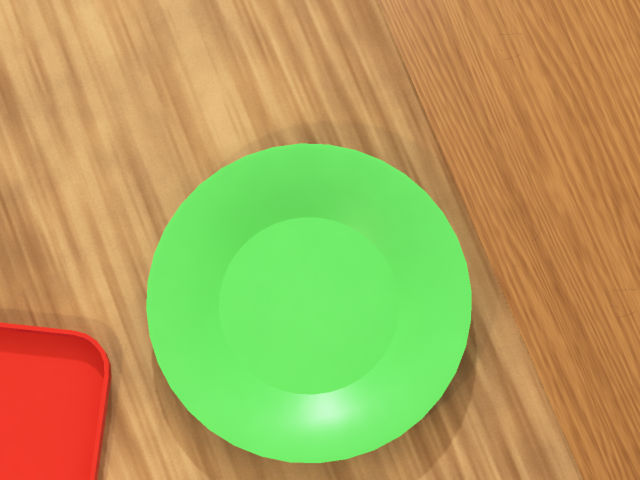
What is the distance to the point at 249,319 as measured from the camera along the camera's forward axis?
81.2 cm

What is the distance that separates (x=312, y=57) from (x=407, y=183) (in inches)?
3.54

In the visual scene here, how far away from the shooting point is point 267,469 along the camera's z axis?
2.623 feet

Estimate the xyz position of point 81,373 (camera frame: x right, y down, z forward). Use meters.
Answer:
(-0.120, 0.067, 0.806)

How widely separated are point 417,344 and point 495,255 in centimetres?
95.6

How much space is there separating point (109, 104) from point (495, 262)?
96.0 centimetres

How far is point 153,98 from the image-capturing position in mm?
843

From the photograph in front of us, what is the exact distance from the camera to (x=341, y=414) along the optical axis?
0.796m

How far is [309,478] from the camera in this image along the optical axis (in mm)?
799

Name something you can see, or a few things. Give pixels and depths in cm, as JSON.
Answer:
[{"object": "plate", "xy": [309, 303], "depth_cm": 81.5}]

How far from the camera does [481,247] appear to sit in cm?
82.7

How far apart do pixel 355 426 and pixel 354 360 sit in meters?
0.036

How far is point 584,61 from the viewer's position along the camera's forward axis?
5.909 ft

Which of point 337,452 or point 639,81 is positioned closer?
point 337,452

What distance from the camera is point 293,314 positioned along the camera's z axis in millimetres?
813

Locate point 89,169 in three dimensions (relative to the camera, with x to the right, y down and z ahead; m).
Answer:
(-0.120, -0.037, 0.833)
